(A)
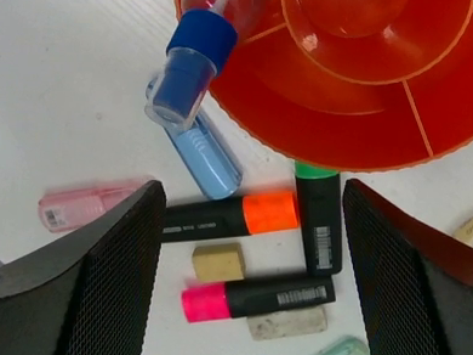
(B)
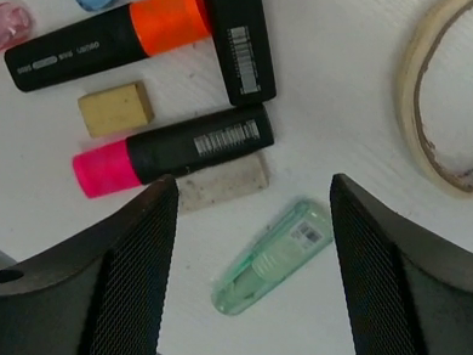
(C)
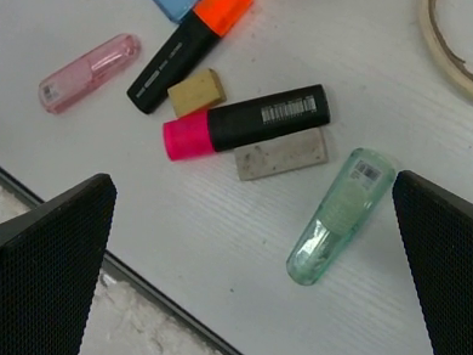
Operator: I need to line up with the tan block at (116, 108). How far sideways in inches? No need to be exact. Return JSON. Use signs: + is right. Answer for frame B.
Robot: {"right_in": -3}
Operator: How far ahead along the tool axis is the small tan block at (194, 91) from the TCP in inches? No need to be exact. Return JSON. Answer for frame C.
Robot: {"result_in": 5}
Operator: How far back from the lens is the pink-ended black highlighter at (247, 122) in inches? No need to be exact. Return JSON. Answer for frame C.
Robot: {"result_in": 11}
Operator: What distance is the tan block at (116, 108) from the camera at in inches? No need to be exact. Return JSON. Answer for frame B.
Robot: {"result_in": 9}
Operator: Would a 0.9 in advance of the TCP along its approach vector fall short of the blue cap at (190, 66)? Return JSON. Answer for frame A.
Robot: {"result": true}
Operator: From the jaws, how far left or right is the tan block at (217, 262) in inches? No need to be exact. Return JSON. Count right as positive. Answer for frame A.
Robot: {"right_in": -1}
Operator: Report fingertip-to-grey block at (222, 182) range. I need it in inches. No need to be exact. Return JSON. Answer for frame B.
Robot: {"result_in": 4}
